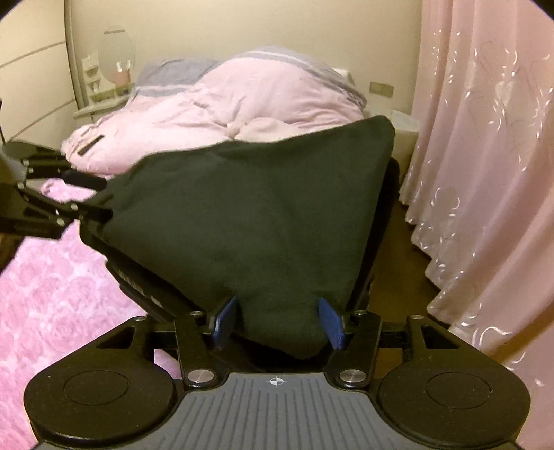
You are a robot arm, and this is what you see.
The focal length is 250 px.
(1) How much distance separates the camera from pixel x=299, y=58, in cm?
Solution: 102.0 cm or so.
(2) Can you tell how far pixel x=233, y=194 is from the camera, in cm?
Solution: Looks like 20.3 cm.
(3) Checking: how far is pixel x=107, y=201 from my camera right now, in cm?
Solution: It's 24.5 cm away.
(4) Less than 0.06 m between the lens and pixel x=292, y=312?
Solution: nope
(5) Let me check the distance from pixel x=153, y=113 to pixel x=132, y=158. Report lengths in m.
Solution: About 0.312 m.
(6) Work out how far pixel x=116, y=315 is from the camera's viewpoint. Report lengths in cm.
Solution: Pixel x=116, y=315 sits about 48.9 cm away.
